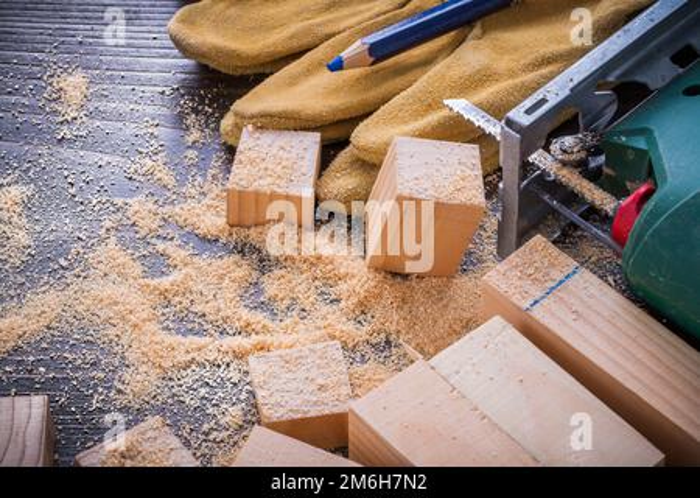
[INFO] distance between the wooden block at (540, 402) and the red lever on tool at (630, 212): 93mm
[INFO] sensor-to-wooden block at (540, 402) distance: 566mm
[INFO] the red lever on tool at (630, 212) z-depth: 602mm
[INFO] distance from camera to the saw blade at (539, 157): 636mm
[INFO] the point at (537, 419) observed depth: 562mm
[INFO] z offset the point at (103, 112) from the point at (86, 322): 102mm
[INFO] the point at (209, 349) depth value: 627mm
